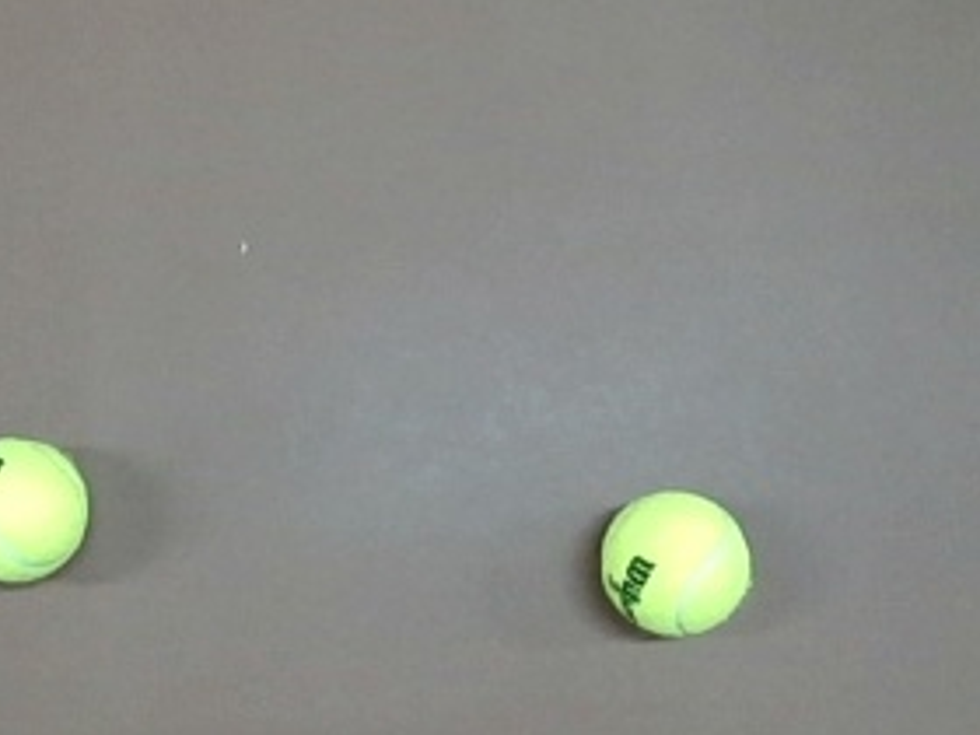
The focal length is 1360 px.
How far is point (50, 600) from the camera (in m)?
0.668
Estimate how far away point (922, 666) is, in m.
0.666
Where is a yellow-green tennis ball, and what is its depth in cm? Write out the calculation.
Pixel: (15, 502)
Endpoints: (14, 439), (14, 582)
Span in pixels = 582 - 439 = 143 px
Actual span ≈ 6.6 cm
Distance = focal length * actual span / span in pixels = 1360 * 6.6 / 143 = 62.8 cm
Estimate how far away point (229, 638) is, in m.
0.667
